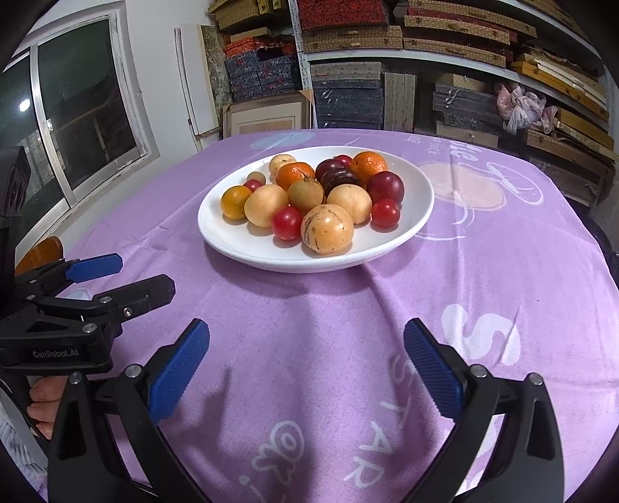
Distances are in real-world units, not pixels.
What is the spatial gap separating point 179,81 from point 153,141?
42.5 cm

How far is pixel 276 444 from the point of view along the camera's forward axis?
0.338 feet

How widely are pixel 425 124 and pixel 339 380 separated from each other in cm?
138.2

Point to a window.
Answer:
(85, 108)

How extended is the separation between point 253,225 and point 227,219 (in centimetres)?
3.6

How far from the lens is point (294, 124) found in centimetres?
119.6

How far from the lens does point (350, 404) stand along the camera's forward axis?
0.12 metres

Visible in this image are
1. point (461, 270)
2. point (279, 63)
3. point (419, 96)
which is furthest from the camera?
point (279, 63)

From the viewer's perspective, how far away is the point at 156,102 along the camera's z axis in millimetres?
967

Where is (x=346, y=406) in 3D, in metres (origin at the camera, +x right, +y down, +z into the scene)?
(0.024, 0.088, 0.116)

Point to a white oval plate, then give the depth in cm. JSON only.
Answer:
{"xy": [270, 260], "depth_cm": 16.1}

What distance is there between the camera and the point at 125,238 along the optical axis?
0.991 ft

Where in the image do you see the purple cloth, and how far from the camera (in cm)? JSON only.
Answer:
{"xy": [503, 252], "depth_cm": 18.3}

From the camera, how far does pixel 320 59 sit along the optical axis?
3.140 feet

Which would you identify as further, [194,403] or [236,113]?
[236,113]

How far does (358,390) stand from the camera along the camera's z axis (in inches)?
4.84

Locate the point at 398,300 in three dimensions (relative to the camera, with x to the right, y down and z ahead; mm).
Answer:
(67, 33, 161)

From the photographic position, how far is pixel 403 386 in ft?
0.39

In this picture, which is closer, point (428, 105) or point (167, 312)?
point (167, 312)

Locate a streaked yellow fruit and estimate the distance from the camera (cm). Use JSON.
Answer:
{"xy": [327, 228], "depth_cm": 18.1}

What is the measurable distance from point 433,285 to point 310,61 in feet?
4.54
